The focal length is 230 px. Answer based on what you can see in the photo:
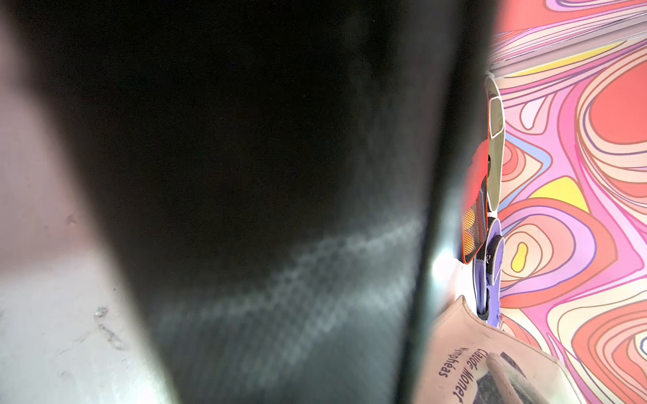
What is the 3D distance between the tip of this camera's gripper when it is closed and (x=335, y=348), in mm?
72

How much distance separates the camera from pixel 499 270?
0.565 m

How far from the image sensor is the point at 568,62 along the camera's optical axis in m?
0.562

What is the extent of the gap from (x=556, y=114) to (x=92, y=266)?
0.895 metres

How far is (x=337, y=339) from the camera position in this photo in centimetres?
15.3

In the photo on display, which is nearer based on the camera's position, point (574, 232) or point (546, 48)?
point (546, 48)

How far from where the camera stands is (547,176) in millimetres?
622

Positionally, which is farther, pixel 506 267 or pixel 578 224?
pixel 506 267

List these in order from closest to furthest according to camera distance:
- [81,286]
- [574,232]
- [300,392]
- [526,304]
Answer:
1. [300,392]
2. [81,286]
3. [574,232]
4. [526,304]

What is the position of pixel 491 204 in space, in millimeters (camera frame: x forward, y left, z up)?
(541, -399, -12)

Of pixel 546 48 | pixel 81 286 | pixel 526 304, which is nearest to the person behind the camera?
pixel 81 286

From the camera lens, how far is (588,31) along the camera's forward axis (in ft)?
1.656

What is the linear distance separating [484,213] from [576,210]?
398 mm

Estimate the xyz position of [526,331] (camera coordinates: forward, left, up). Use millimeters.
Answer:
(715, -639, -394)

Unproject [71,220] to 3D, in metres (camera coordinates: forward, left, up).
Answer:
(0.093, 0.105, -0.008)

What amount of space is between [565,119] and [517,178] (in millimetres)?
169

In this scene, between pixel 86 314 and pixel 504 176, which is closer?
pixel 86 314

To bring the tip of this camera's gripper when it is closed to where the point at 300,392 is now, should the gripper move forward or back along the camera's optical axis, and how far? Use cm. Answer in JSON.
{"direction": "back", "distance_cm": 3.7}

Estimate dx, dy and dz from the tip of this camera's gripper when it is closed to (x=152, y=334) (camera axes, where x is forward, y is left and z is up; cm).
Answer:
(1.7, 8.6, -1.3)

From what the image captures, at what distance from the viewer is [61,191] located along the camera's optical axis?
0.298ft

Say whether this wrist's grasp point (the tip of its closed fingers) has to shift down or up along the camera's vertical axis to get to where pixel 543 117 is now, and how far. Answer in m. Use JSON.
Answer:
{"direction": "up", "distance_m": 0.256}

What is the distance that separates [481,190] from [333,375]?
1.323 feet

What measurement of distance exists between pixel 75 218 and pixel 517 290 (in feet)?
3.222

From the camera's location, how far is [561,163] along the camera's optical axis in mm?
598

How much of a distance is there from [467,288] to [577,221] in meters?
0.409

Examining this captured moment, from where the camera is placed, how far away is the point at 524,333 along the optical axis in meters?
0.720

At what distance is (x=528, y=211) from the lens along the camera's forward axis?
663mm
